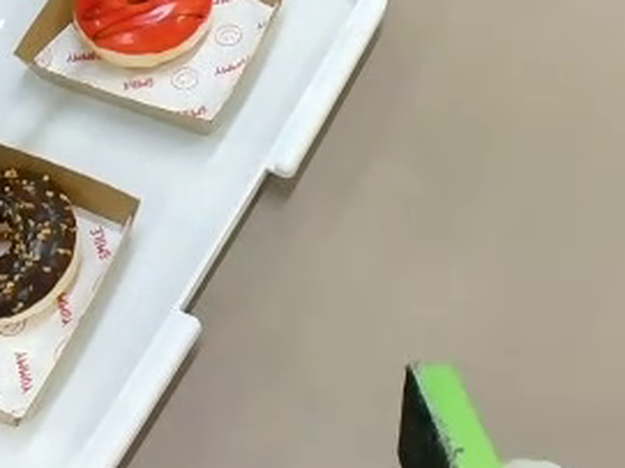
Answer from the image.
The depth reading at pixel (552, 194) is 50.5 cm.
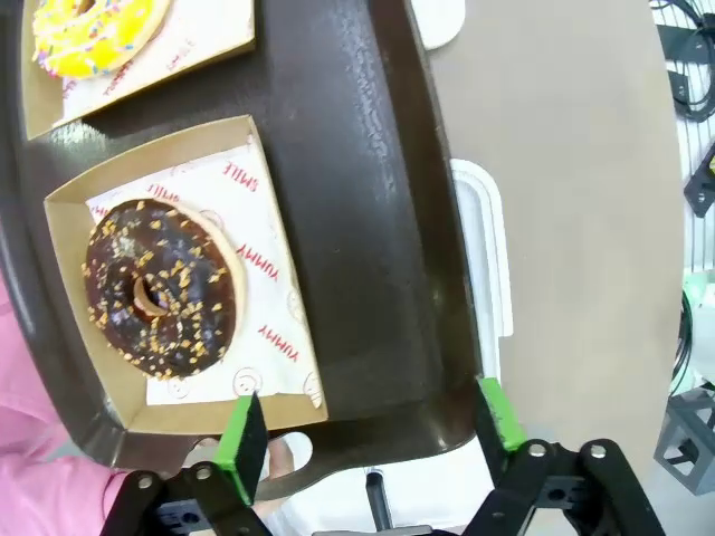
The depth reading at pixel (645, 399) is 42.7 cm.
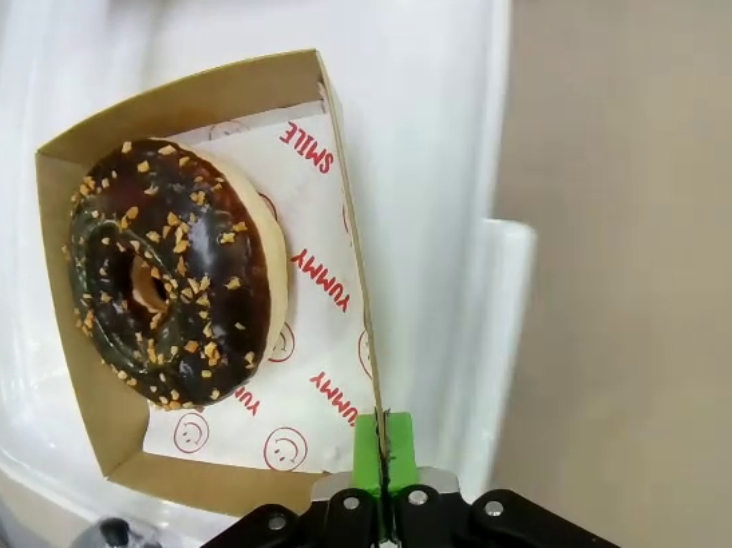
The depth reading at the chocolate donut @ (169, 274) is 14.3 cm.
